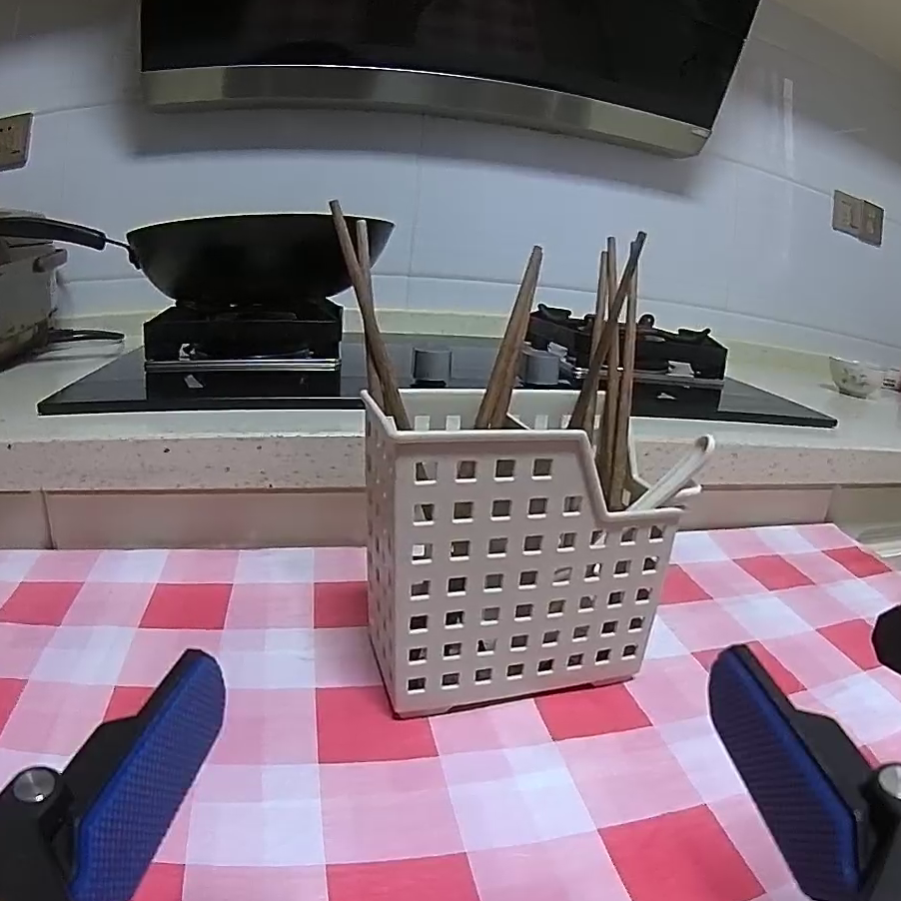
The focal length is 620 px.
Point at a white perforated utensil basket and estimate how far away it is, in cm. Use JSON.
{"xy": [510, 584], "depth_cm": 27.9}
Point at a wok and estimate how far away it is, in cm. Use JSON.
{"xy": [256, 255], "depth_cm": 53.6}
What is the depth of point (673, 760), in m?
0.270
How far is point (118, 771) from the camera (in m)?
0.068
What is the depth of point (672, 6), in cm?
67.8
